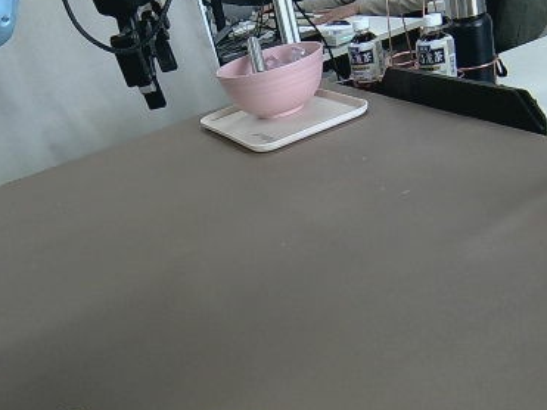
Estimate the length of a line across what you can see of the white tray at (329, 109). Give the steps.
Actual size ≈ 26.4 cm
Opposite edges: (221, 134), (366, 107)
Apparent size = √((366 - 221)² + (134 - 107)²) = 147 px
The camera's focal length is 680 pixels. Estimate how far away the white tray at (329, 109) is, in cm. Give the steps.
Distance from the camera = focal length · actual size / apparent size = 680 · 26.4 / 147 = 122.1 cm
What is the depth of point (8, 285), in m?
0.878
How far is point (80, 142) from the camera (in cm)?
196.2
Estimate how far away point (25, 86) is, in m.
1.850
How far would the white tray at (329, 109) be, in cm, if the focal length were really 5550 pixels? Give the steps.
Distance from the camera = focal length · actual size / apparent size = 5550 · 26.4 / 147 = 996.7 cm
